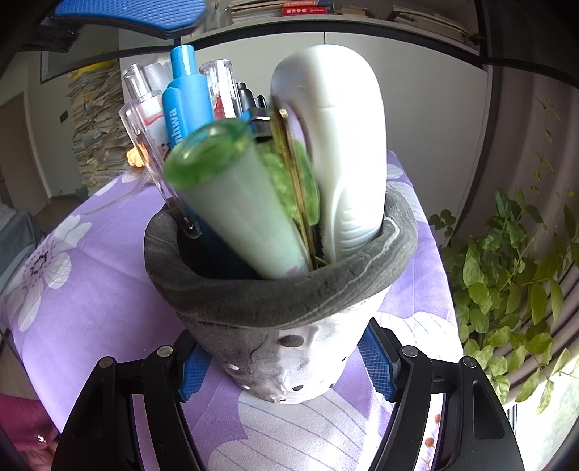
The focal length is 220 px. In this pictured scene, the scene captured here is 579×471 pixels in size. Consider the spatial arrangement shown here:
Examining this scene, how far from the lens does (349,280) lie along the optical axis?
0.040m

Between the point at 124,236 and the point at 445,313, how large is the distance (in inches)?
12.86

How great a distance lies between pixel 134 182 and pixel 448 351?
1.665 feet

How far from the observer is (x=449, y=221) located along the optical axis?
1.542ft

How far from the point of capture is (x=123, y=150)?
33.25 inches

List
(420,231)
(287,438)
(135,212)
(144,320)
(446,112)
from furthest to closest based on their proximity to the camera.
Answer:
(446,112)
(135,212)
(420,231)
(144,320)
(287,438)

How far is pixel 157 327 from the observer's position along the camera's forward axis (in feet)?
0.434

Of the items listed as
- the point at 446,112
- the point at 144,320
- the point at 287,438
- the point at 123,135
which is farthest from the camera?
the point at 123,135

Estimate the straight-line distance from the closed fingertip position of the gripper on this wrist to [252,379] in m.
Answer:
0.059

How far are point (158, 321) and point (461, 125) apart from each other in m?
0.828

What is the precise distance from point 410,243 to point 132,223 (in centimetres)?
29.4

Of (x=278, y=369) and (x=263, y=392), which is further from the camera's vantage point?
(x=263, y=392)

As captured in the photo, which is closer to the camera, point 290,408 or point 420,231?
point 290,408

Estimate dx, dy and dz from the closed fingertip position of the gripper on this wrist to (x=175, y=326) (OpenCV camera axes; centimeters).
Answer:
(-7.8, 1.8, 0.4)

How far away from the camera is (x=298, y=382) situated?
0.239 feet

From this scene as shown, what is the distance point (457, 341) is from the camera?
0.111m

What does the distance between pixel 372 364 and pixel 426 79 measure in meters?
0.721

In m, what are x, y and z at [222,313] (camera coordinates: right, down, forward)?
(-0.012, 0.012, 0.039)

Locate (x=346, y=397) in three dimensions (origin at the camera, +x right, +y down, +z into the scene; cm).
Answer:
(3.2, 8.0, 9.8)

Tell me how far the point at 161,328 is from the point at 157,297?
0.100 ft

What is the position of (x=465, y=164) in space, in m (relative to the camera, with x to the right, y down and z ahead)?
(0.591, -0.278, 0.531)

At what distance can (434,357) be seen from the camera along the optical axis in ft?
0.349

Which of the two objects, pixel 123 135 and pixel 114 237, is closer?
pixel 114 237

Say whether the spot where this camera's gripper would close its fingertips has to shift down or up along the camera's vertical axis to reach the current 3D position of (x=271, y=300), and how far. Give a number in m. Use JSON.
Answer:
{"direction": "up", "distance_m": 0.027}

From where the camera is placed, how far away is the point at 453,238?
470mm

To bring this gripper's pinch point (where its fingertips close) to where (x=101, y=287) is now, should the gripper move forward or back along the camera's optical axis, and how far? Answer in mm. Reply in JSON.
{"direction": "forward", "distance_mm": 28}

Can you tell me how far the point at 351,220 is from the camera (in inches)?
1.79
